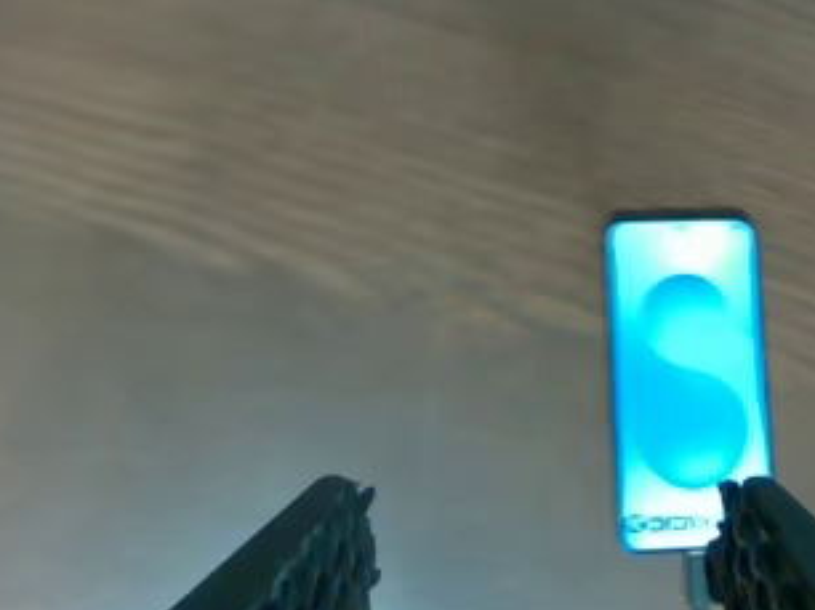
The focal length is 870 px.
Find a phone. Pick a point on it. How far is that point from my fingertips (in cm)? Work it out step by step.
Where the fingertips would meet: pixel (528, 528), depth ~ 9.5 cm
Phone: pixel (685, 323), depth ~ 42.1 cm
Forward = object depth - fingertip depth = 42.1 - 9.5 = 32.6 cm
Right of the fingertips ~ 7.3 cm
Down from the fingertips ~ 1.6 cm
Straight-line distance = sqrt(forward**2 + right**2 + down**2) = sqrt(32.6**2 + 7.3**2 + 1.6**2) = 33.4 cm
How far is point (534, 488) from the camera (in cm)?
40.8
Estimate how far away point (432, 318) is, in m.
0.416
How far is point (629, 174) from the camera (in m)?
0.440
